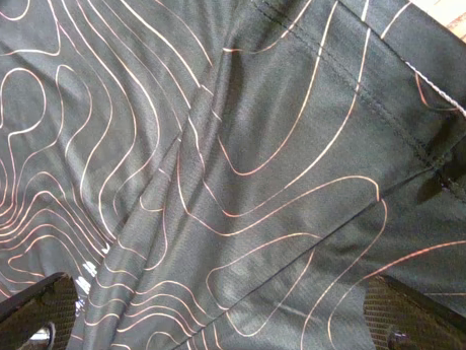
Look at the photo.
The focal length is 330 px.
Which way and how far, horizontally and vertically, to line the fingers up with the fabric at [217, 160] in centimetres? Return JSON. Positive means right and up.
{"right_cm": -0.2, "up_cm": 0.5}
would 4.8 centimeters of forward travel leave the gripper short of the fabric at [217, 160]
Return JSON.
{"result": true}
